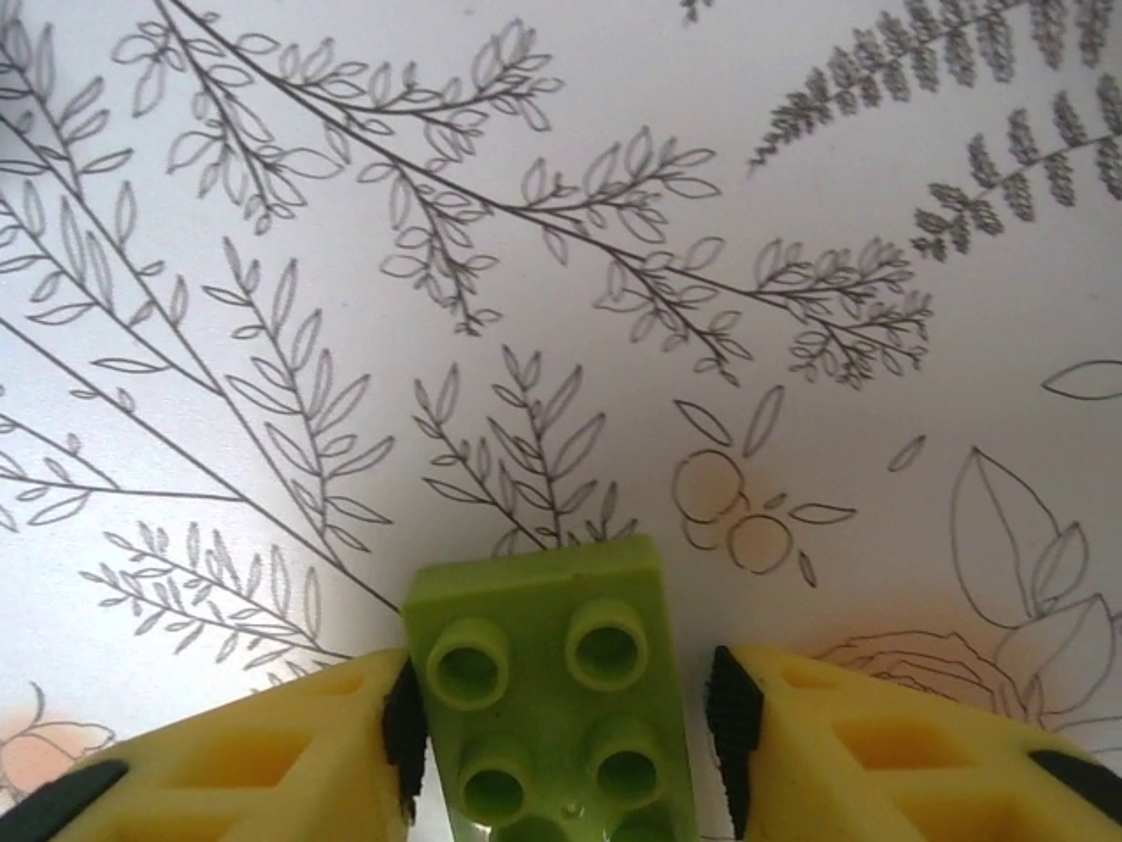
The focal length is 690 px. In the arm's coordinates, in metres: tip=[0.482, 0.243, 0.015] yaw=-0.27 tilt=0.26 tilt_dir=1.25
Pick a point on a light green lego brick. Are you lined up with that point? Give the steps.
Light green lego brick: pixel (544, 677)
Where the gripper would land: (574, 681)
Offset right in the picture ≈ -0.004 m
Offset up in the picture ≈ 0.006 m
Picture right, in the arm's axes = (cos(yaw), sin(yaw)) = (cos(-0.27), sin(-0.27)) = (0.964, -0.267)
Picture up, in the arm's axes = (-sin(yaw), cos(yaw)) = (0.267, 0.964)
Move = offset right × picture right + offset up × picture up = -0.004 × (0.964, -0.267) + 0.006 × (0.267, 0.964) = (-0.002, 0.007) m
Target = tip + move = (0.482, 0.243) + (-0.002, 0.007) = (0.480, 0.250) m
Length of the move = √((-0.002)² + 0.007²) = 0.007 m
Lined up (within 0.02 m)? 0.007 < 0.02, so yes
